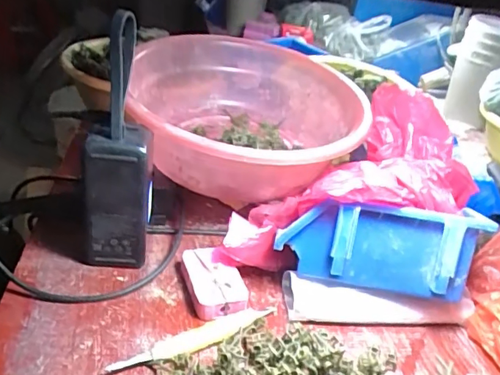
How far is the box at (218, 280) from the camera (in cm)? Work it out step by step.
Edge pixels: (201, 248), (225, 315)
Real size parallel to the image plane ≈ 6.5 cm
Size in pixels = √((225 − 201)² + (315 − 248)²) = 71 px
Focal length ≈ 480 px
Distance from the camera = focal length × real size ÷ size in pixels = 480 × 6.5 ÷ 71 = 43.9 cm
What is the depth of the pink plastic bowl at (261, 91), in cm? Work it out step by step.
Edge pixels: (127, 117), (372, 117)
Real size parallel to the image plane ≈ 26.4 cm
Size in pixels = 372 − 127 = 245 px
Distance from the camera = focal length × real size ÷ size in pixels = 480 × 26.4 ÷ 245 = 51.7 cm
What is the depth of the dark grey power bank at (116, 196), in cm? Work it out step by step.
Edge pixels: (126, 125), (119, 266)
Real size parallel to the image plane ≈ 12.6 cm
Size in pixels = √((126 − 119)² + (266 − 125)²) = 141 px
Distance from the camera = focal length × real size ÷ size in pixels = 480 × 12.6 ÷ 141 = 42.9 cm
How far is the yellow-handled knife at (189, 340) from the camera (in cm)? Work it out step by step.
Edge pixels: (104, 374), (275, 307)
Real size parallel to the image plane ≈ 14.9 cm
Size in pixels = √((275 − 104)² + (374 − 307)²) = 184 px
Distance from the camera = focal length × real size ÷ size in pixels = 480 × 14.9 ÷ 184 = 38.9 cm
